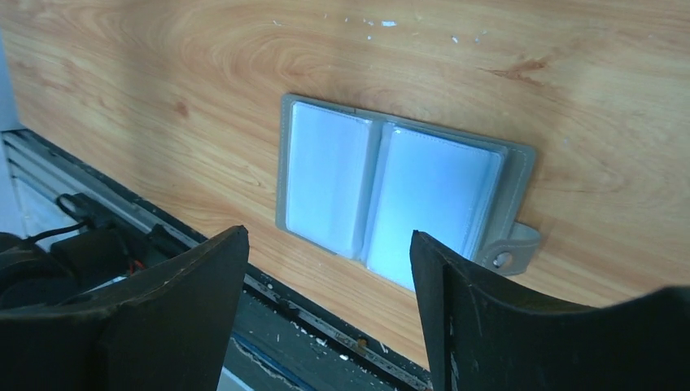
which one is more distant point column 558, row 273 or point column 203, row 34 Point column 203, row 34.
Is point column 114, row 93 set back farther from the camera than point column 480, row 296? Yep.
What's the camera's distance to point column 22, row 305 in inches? 12.1 inches.
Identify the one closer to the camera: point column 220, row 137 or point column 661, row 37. Point column 661, row 37.
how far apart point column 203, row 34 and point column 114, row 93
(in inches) 5.9 inches.
